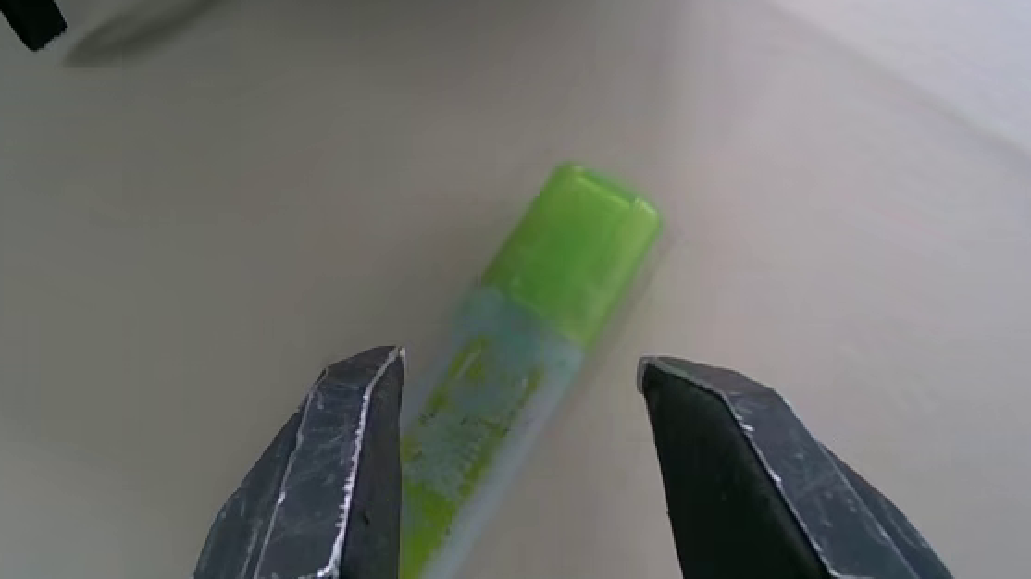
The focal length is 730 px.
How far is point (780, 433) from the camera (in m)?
0.071
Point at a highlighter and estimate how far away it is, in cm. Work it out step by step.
Location: (571, 239)
Opposite edges: (436, 379), (532, 438)
Span in the image = sqrt((532 - 436)^2 + (438 - 379)^2) = 113 px
Physical span: about 2.2 cm
Distance = focal length * physical span / span in the image = 730 * 2.2 / 113 = 14.2 cm
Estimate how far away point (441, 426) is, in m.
0.140
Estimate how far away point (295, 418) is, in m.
0.073
